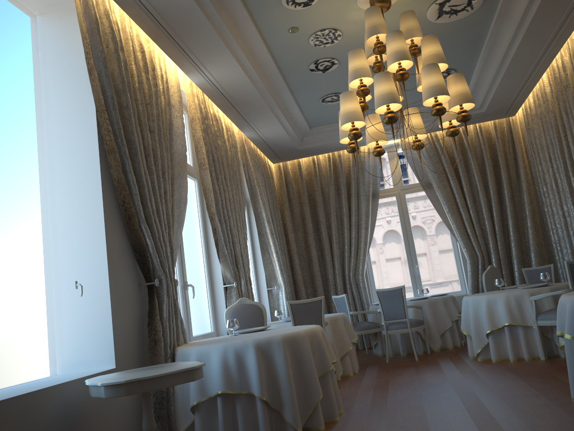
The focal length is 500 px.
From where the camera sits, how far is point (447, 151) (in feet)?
33.4

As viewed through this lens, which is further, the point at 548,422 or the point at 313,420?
the point at 313,420

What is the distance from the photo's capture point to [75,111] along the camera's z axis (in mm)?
4450

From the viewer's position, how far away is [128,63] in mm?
5061

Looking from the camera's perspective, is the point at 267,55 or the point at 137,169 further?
the point at 267,55

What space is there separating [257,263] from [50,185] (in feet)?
17.3

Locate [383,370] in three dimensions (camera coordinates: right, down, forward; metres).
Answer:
(1.32, 2.13, 6.84)

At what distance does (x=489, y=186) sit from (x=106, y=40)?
765 cm

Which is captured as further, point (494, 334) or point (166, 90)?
point (494, 334)

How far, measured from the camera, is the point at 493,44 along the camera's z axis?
707 centimetres

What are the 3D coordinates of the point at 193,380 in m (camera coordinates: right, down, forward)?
(-0.61, 1.08, 3.24)

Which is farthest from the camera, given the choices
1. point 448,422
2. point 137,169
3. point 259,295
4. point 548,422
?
point 259,295

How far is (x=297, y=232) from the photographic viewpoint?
10.6 m

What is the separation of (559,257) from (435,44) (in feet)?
18.3

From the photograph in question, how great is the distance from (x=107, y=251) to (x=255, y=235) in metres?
5.27

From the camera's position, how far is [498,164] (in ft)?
32.6

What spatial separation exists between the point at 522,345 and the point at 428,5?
14.0 feet

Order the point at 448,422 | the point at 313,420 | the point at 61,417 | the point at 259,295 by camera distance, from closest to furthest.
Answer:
the point at 61,417 → the point at 448,422 → the point at 313,420 → the point at 259,295

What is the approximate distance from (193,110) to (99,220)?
2768mm

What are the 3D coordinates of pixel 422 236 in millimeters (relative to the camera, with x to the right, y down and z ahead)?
(4517, 699, 16520)

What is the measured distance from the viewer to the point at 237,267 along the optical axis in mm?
7025

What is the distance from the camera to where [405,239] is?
10.3 meters

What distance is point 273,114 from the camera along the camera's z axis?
7936 mm
